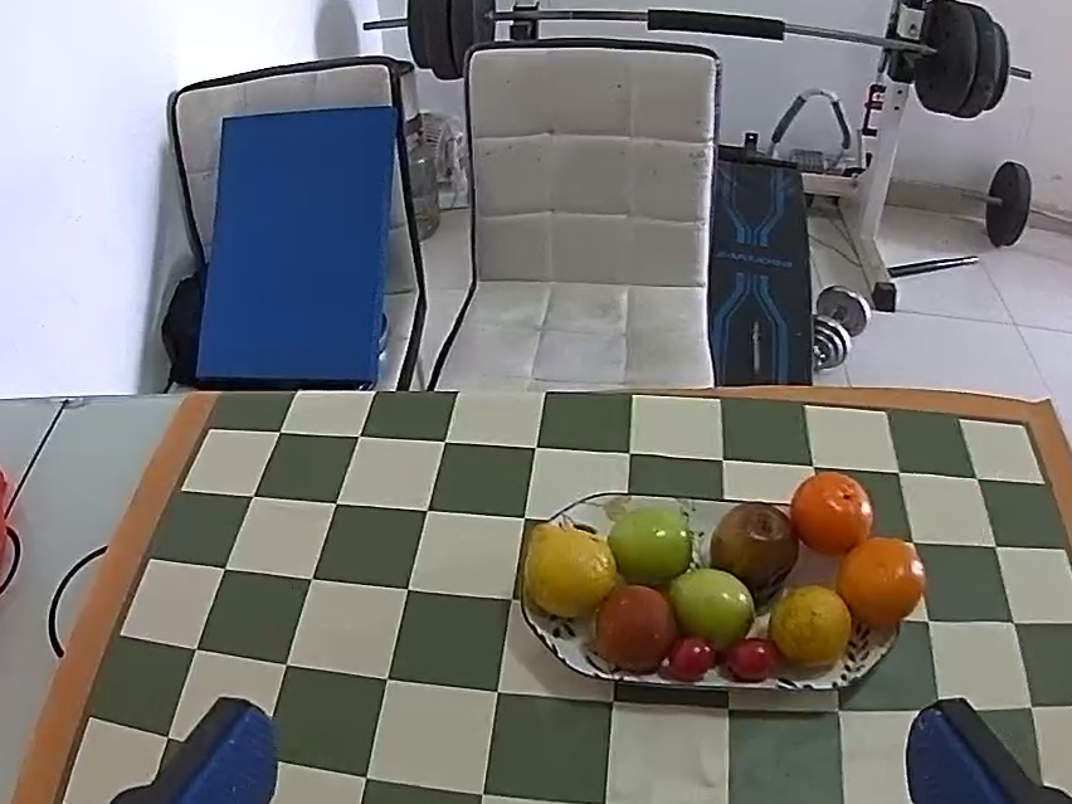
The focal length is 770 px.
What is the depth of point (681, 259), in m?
1.257
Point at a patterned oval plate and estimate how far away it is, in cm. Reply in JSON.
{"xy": [568, 646], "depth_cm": 52.4}
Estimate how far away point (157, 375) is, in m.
1.146
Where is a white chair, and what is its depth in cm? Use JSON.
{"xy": [581, 227], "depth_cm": 123.6}
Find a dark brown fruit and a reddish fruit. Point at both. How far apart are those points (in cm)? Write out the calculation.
Dark brown fruit: pixel (755, 544), depth ≈ 52.4 cm
Reddish fruit: pixel (636, 625), depth ≈ 48.9 cm
Offset in the image plane ≈ 9.8 cm
Depth offset = 52.4 - 48.9 = 3.5 cm
Distance = √(offset in the image plane² + depth offset²) = √(9.8² + 3.5²) = 10.4 cm
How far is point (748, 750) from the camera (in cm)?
49.0
